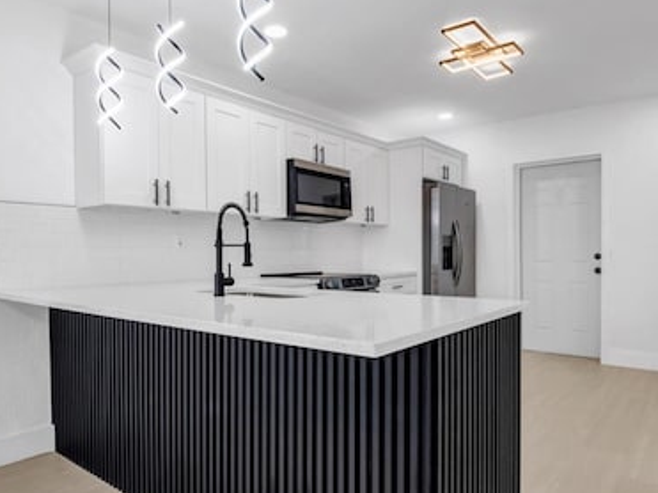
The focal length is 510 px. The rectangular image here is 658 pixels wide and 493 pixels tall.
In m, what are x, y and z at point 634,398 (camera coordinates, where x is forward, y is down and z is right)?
(3.77, 1.15, 2.32)

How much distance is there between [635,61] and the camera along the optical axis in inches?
154

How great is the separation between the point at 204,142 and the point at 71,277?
46.6 inches

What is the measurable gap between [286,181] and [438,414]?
3002 millimetres

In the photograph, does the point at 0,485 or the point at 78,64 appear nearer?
the point at 0,485

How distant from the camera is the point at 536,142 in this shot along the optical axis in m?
5.44

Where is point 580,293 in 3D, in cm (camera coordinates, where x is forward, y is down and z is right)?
(534, 50, 268)

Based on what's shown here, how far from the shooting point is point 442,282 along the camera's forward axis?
4.94 metres

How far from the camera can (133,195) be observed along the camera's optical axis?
120 inches

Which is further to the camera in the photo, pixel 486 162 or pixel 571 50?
pixel 486 162

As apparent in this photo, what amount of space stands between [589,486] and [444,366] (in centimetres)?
155

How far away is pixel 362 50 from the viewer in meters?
3.73

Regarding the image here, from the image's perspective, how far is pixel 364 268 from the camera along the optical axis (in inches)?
209

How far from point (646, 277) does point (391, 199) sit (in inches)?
100

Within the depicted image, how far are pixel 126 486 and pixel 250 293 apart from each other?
111 centimetres

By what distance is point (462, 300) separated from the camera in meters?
1.96

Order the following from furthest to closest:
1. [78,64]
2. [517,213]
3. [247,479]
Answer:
1. [517,213]
2. [78,64]
3. [247,479]

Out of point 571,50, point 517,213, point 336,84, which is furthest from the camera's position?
point 517,213

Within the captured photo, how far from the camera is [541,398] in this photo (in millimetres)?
3814

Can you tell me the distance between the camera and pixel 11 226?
285 cm

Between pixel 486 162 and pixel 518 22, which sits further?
pixel 486 162

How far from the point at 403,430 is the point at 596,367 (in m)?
4.27

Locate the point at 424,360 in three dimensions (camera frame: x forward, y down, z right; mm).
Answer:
(1303, 297, 249)
